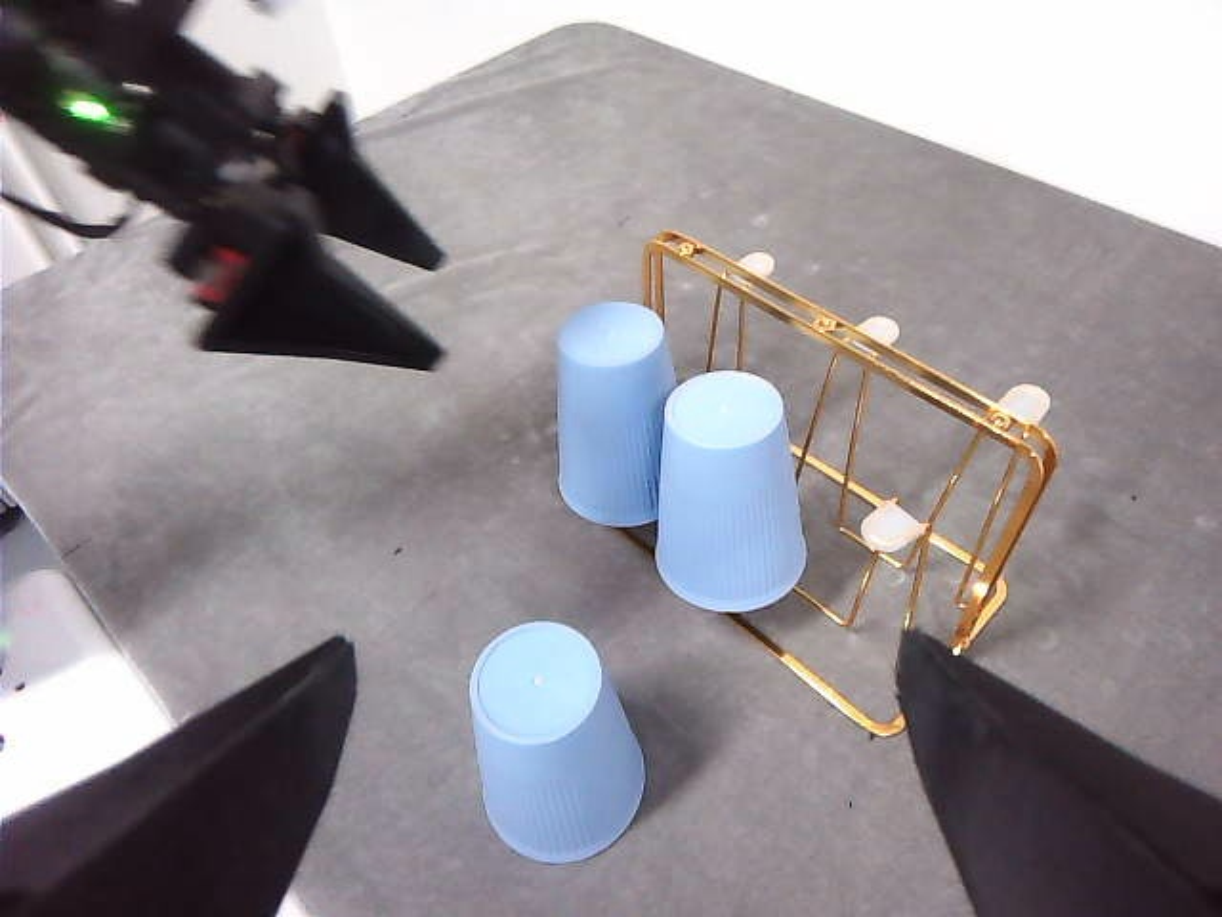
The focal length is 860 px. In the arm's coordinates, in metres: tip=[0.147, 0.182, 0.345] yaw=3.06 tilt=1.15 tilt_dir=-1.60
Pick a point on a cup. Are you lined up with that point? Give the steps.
Cup: at (732, 543)
Going straight down, the gripper lands: below the image
Gap right in the image ≈ 0.027 m
Gap up in the image ≈ 0.199 m
Image right, in the arm's axes = (cos(yaw), sin(yaw)) = (cos(3.06), sin(3.06)) = (-0.997, 0.082)
Image up, in the arm's axes = (-sin(yaw), cos(yaw)) = (-0.082, -0.997)
Move = gap right × image right + gap up × image up = 0.027 × (-0.997, 0.082) + 0.199 × (-0.082, -0.997) = (-0.043, -0.196) m
Target = tip + move = (0.147, 0.182) + (-0.043, -0.196) = (0.104, -0.014) m
Length of the move = √((-0.043)² + (-0.196)²) = 0.201 m
Lined up (within 0.02 m)? 0.201 ≥ 0.02, so no
